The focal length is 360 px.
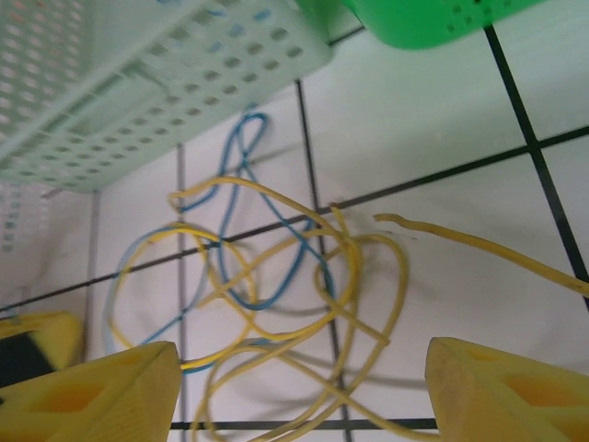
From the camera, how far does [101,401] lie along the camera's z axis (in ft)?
0.208

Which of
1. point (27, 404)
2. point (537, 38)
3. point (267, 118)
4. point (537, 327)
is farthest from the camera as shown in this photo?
point (267, 118)

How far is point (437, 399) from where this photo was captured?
8.7 cm

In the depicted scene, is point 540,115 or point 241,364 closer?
point 540,115

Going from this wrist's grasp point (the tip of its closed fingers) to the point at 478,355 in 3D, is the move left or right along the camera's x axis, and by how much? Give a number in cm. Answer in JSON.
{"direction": "right", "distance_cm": 3.8}

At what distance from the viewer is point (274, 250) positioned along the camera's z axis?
198mm

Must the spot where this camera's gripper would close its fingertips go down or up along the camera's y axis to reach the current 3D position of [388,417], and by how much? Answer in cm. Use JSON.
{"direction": "down", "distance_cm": 4.6}

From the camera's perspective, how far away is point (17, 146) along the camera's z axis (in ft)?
0.702

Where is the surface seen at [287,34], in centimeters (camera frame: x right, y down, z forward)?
(-0.3, -9.5, 18.0)

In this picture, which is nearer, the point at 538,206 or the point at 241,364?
the point at 538,206

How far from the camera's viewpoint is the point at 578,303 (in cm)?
12.8

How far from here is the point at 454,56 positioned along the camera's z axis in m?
0.172

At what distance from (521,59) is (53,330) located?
30.6 cm

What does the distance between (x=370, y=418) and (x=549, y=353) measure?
0.238 feet

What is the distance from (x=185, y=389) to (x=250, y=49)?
0.191 metres

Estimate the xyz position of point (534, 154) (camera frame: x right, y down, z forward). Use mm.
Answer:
(97, -29, 146)

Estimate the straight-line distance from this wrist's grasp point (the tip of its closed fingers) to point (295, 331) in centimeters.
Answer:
9.1

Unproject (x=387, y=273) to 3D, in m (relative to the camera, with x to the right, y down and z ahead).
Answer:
(0.042, 0.022, 0.165)

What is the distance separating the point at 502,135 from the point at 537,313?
0.073 meters

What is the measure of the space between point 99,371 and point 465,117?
0.547 feet

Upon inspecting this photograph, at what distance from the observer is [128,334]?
0.245 metres

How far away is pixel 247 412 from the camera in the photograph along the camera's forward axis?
0.606 feet

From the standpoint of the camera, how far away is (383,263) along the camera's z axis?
0.167m

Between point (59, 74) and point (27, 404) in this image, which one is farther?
point (59, 74)

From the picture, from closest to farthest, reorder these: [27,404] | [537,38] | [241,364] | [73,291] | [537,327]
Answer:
[27,404]
[537,327]
[537,38]
[241,364]
[73,291]

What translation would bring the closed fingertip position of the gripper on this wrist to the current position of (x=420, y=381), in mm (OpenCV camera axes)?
(49, 30, 55)

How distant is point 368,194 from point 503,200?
58mm
